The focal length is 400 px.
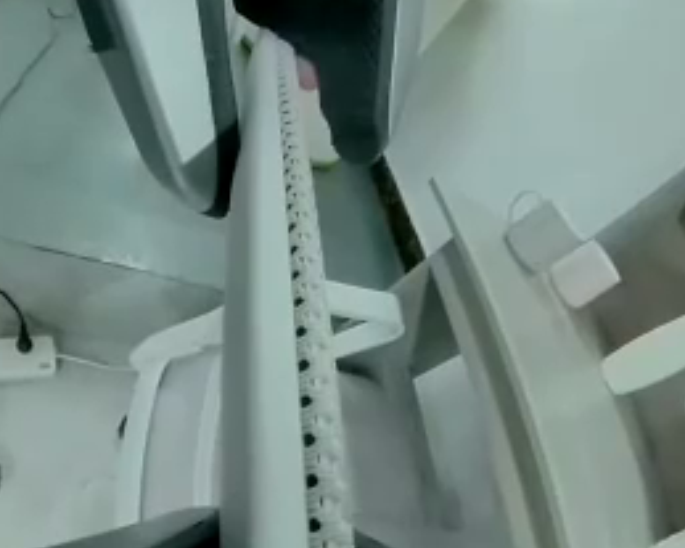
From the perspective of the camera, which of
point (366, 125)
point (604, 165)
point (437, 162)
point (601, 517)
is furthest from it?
point (437, 162)

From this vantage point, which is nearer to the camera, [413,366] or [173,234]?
[173,234]

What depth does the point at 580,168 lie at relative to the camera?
857 mm

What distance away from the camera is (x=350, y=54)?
0.130m

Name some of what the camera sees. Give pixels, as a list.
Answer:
- backrest (284,308)

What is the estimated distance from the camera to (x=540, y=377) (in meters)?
0.434

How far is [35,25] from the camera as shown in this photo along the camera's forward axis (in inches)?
34.40

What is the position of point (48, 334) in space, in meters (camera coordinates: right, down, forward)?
(-0.638, 0.123, 0.719)

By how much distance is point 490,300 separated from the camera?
0.458 m

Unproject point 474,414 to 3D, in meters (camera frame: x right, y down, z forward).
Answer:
(0.296, 0.300, 0.833)

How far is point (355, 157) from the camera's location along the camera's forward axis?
0.144m

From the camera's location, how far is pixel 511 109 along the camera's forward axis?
3.413 ft

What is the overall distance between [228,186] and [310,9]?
2.98 inches

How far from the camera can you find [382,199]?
4.556 ft

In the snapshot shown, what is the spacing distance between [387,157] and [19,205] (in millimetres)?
1151

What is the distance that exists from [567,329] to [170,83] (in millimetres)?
635

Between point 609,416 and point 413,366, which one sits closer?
point 609,416

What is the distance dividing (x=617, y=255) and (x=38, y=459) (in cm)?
115.5
